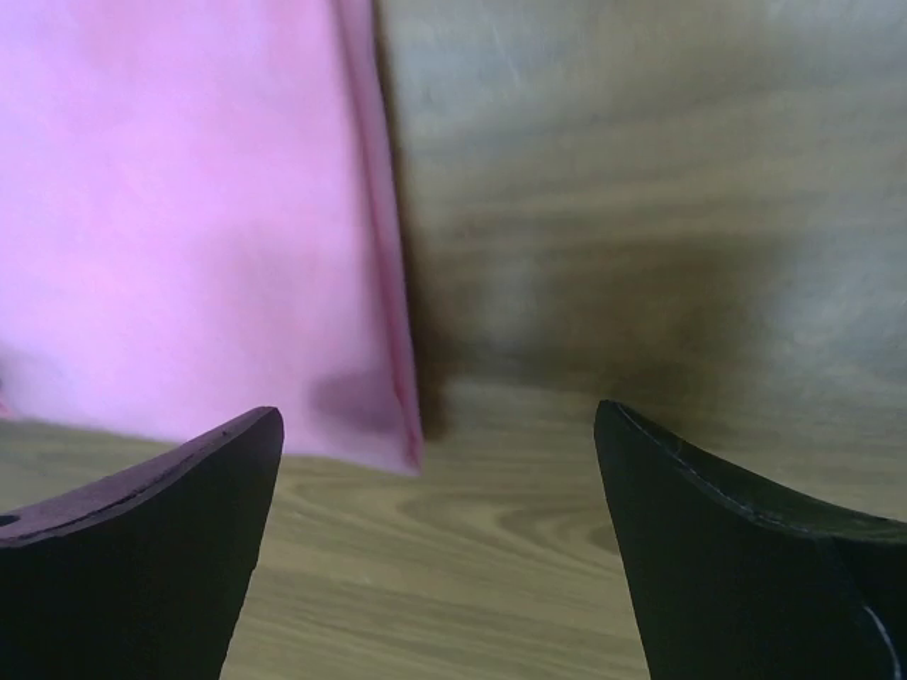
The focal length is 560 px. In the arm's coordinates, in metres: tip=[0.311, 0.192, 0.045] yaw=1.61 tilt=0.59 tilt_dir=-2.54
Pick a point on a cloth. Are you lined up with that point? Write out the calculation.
Cloth: pixel (203, 265)
Where the gripper would land: (457, 390)
Error right in the image ≈ -0.076 m
Error up in the image ≈ 0.034 m
Image right, in the arm's axes = (cos(yaw), sin(yaw)) = (cos(1.61), sin(1.61)) = (-0.039, 0.999)
Image up, in the arm's axes = (-sin(yaw), cos(yaw)) = (-0.999, -0.039)
Move = error right × image right + error up × image up = -0.076 × (-0.039, 0.999) + 0.034 × (-0.999, -0.039) = (-0.031, -0.077) m
New position = tip + move = (0.311, 0.192) + (-0.031, -0.077) = (0.280, 0.115) m
Distance to move = √((-0.031)² + (-0.077)²) = 0.083 m
Lined up (within 0.02 m)? 0.083 ≥ 0.02, so no
